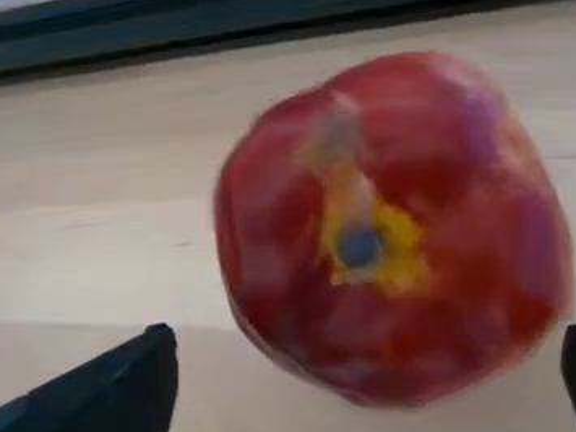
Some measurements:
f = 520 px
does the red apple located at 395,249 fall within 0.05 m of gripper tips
yes
